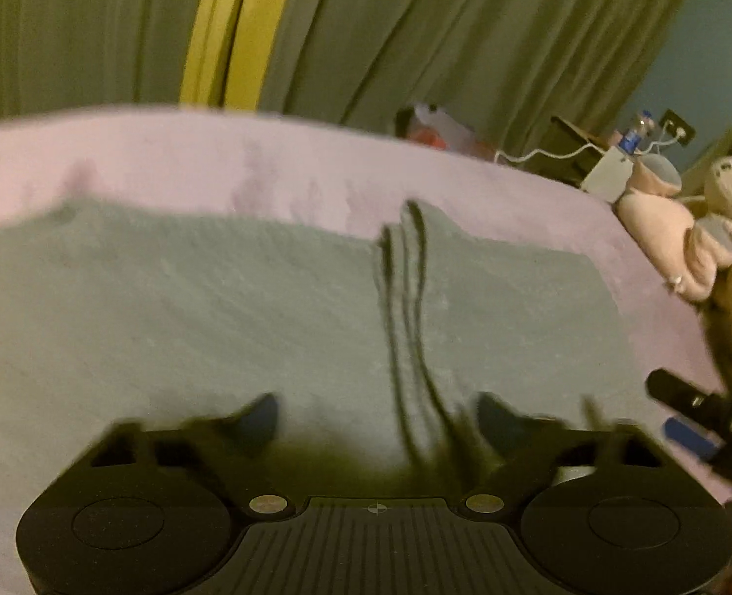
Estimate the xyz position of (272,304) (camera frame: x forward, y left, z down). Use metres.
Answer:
(0.163, 0.042, 0.003)

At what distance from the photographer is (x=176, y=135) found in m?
0.279

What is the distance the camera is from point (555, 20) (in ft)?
2.812

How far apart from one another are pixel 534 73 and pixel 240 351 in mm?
1371

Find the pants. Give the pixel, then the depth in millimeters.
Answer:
(203, 299), 146 millimeters

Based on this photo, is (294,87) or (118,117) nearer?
(118,117)

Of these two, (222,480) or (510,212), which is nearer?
(222,480)

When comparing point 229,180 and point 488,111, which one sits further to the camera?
point 488,111

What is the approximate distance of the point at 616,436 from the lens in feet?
0.246

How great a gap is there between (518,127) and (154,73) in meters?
1.239

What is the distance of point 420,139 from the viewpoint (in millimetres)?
1044

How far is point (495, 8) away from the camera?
834mm

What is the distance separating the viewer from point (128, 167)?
0.761ft

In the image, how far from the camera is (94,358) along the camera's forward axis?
0.385ft

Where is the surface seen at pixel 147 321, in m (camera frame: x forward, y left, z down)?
(0.132, 0.090, 0.009)

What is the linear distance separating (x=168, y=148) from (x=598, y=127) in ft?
5.357

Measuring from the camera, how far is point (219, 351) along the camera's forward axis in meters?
0.136

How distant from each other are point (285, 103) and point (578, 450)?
1.093 meters
